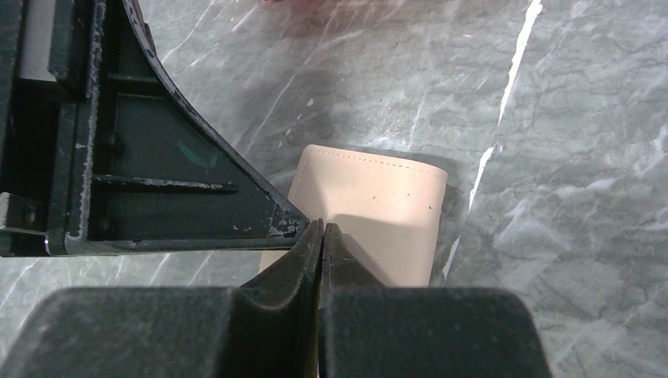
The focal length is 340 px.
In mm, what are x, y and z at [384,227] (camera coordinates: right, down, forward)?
(16, 15, 129)

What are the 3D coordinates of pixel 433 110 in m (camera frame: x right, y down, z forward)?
(0.039, -0.032, 0.144)

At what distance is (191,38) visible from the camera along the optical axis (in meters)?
0.231

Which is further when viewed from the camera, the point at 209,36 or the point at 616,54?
the point at 209,36

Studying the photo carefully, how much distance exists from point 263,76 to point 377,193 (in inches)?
4.24

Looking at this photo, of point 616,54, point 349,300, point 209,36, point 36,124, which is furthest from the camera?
point 209,36

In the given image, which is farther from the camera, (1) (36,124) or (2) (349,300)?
(1) (36,124)

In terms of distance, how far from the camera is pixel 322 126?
0.550 feet

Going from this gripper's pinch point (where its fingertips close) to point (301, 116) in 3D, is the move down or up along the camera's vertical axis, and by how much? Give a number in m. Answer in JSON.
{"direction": "up", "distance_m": 0.055}

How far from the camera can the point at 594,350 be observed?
0.105 meters

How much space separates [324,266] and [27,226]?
3.21 inches

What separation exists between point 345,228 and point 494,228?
0.183 feet

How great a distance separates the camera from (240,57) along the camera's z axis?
0.672 ft

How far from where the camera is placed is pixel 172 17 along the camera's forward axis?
247mm

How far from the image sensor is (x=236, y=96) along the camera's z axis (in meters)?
0.200

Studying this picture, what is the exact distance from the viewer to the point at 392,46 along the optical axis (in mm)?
159

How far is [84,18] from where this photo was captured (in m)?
0.106

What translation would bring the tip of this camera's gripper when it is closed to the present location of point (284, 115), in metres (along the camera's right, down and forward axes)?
(-0.023, -0.057, 0.031)

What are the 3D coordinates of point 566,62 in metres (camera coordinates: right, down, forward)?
(0.083, -0.046, 0.124)

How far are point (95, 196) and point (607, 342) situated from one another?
164mm

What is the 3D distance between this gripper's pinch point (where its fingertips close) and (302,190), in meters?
0.020

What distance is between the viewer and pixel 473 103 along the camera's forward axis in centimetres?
13.7

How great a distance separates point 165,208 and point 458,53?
5.11 inches

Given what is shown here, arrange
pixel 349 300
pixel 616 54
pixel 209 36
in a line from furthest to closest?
pixel 209 36 → pixel 616 54 → pixel 349 300

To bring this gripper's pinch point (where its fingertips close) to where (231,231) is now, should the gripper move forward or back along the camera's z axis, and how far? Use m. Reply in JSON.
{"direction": "back", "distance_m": 0.024}

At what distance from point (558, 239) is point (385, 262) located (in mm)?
60
